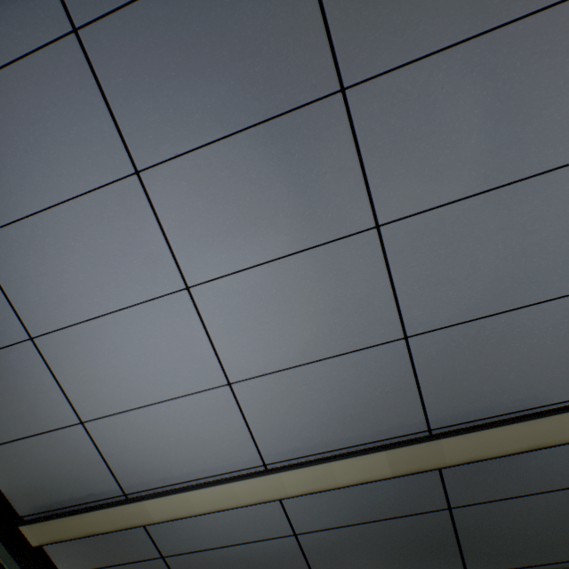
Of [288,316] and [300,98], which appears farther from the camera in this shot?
[288,316]

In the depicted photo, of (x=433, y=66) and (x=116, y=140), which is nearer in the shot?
(x=433, y=66)

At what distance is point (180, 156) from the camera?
3.52ft

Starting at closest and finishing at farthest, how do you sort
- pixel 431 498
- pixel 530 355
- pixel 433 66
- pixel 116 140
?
pixel 433 66, pixel 116 140, pixel 530 355, pixel 431 498

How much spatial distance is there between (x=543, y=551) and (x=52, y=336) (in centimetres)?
266

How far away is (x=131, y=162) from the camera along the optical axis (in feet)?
3.58

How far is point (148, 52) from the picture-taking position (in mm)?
991

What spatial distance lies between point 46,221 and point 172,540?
1.81m

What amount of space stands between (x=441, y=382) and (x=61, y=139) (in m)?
1.84

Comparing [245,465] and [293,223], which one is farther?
[245,465]

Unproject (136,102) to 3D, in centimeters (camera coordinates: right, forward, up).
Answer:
(-54, 103, 66)

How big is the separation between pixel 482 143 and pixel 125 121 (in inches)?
50.6

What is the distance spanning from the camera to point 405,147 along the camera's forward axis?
1.01 m

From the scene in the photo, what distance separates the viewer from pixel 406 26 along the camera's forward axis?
3.02 ft

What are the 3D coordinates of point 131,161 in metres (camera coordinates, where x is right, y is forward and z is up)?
(-0.59, 1.09, 0.47)

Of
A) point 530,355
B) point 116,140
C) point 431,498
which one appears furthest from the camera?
point 431,498

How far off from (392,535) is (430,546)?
0.69 feet

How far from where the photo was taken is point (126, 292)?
4.05 feet

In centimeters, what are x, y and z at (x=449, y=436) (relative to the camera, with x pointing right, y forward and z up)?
(72, 125, -67)

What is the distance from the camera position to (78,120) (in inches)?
41.9

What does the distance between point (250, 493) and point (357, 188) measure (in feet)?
4.95

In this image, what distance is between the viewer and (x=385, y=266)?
3.71 ft

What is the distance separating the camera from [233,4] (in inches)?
36.9
